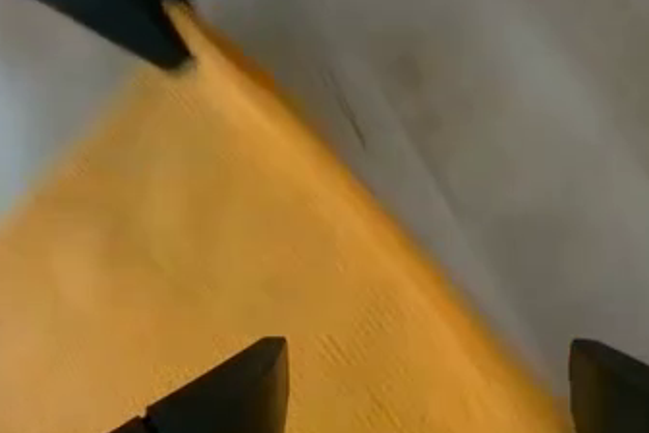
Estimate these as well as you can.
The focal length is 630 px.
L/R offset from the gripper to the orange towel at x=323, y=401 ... left by 2.3 centimeters
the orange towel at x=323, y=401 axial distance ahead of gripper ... 3.9 centimeters
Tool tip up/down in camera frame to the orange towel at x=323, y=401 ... down
